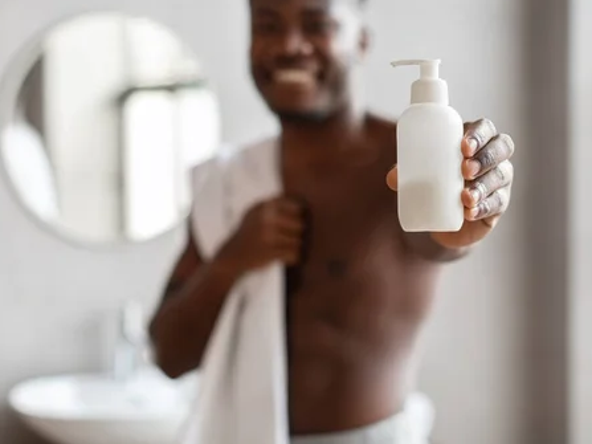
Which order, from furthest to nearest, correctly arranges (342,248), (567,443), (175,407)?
(567,443), (175,407), (342,248)

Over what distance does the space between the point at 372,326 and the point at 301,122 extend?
0.24 m

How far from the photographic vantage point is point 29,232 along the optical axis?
6.27ft

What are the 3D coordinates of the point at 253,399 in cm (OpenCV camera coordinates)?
(-5, 20, 112)

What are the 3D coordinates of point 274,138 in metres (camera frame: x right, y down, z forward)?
(-0.03, -0.10, 1.20)

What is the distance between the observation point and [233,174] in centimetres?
121

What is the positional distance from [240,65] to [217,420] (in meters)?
1.03

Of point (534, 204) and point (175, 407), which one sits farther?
point (534, 204)

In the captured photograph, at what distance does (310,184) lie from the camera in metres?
1.13

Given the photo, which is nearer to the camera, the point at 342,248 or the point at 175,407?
the point at 342,248

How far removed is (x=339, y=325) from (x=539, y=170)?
49.6 inches

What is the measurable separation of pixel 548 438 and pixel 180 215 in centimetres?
96

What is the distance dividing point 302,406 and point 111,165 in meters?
0.98

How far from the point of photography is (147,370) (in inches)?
76.6

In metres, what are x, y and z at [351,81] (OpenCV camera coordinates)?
(0.06, -0.16, 1.12)

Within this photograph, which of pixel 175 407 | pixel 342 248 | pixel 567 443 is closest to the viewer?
pixel 342 248

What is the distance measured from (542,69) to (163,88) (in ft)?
2.77

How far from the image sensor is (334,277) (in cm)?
109

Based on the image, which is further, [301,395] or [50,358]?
[50,358]

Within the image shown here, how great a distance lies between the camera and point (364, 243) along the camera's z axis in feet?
3.51

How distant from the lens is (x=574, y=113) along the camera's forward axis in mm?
2090

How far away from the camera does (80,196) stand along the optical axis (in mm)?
1951

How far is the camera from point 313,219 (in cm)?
111
